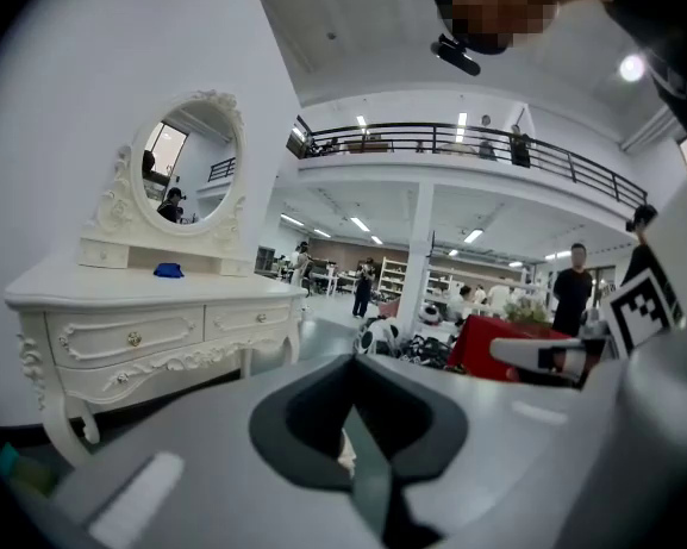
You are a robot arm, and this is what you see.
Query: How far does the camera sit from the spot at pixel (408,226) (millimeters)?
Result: 4538 mm
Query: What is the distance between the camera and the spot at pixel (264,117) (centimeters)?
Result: 76.4 cm
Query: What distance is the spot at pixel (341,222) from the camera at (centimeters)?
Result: 520.3 cm
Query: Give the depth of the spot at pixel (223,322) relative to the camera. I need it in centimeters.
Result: 49.0 cm
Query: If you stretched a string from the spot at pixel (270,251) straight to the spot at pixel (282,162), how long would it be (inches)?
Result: 90.7 in
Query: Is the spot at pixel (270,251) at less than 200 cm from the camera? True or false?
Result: false
